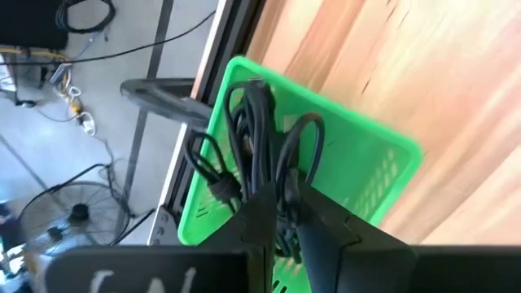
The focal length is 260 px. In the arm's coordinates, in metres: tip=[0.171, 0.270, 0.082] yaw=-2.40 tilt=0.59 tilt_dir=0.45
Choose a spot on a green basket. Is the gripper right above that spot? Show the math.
Green basket: pixel (371, 157)
Spot straight below the gripper: (347, 155)
Error right in the picture ~ 0.016 m
Error up in the picture ~ 0.001 m
Picture right, in the arm's axes = (cos(yaw), sin(yaw)) = (cos(-2.40), sin(-2.40)) = (-0.737, -0.675)
Picture up, in the arm's axes = (-sin(yaw), cos(yaw)) = (0.675, -0.737)
Move = error right * picture right + error up * picture up = 0.016 * (-0.737, -0.675) + 0.001 * (0.675, -0.737) = (-0.011, -0.012) m
New position = tip + move = (0.171, 0.270) + (-0.011, -0.012) = (0.160, 0.258) m
Length of the move = sqrt((-0.011)**2 + (-0.012)**2) = 0.016 m
Lined up (within 0.02 m)? 0.016 < 0.02, so yes
